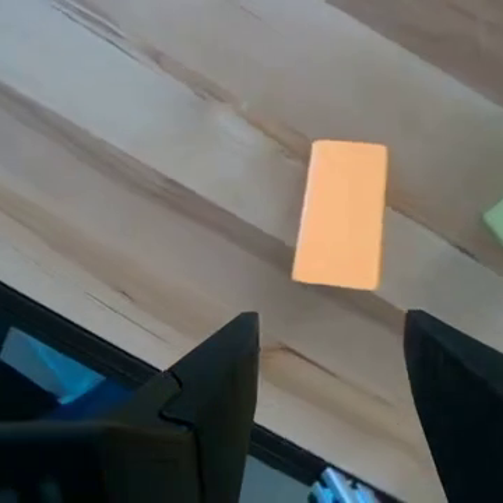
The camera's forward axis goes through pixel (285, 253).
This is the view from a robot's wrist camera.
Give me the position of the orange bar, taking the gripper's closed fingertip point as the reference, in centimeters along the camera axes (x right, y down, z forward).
(0.6, -3.1, 4.2)
